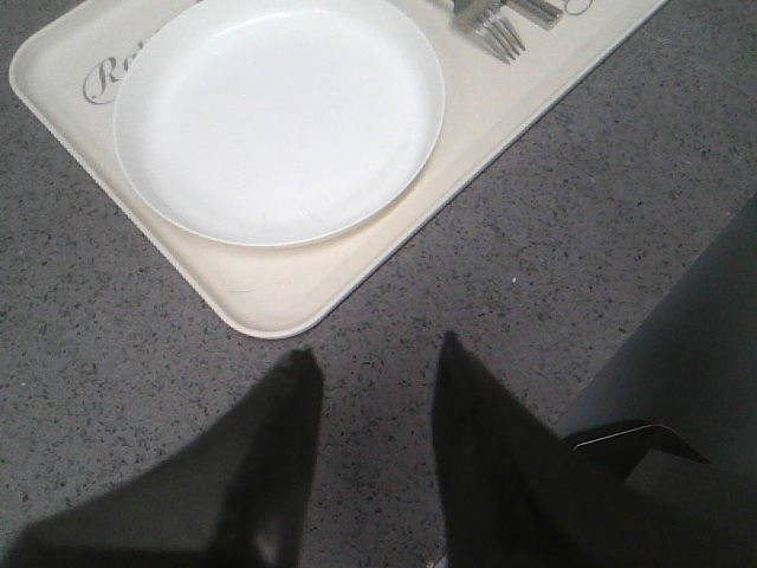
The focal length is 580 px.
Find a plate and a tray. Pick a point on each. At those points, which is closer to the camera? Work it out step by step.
Plate: pixel (275, 121), depth ≈ 33.9 cm
Tray: pixel (272, 292), depth ≈ 29.6 cm
Compare the depths: 29.6 < 33.9
Closer to the camera: tray
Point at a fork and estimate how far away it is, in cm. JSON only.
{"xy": [503, 40], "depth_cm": 35.9}
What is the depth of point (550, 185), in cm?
31.5
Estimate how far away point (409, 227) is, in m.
0.30
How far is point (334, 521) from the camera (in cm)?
25.0
